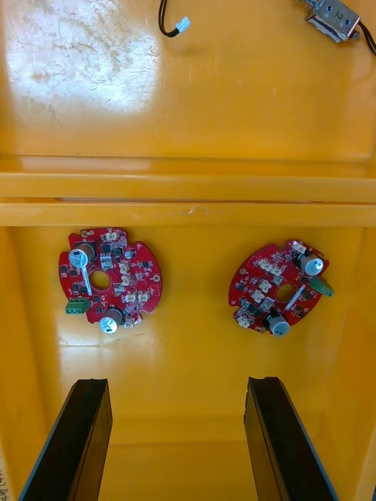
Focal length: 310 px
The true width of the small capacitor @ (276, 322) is 2cm.
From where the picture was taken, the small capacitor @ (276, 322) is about 27cm away.
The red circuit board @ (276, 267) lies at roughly 26cm from the camera.
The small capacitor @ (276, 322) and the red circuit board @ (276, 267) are 5cm apart.
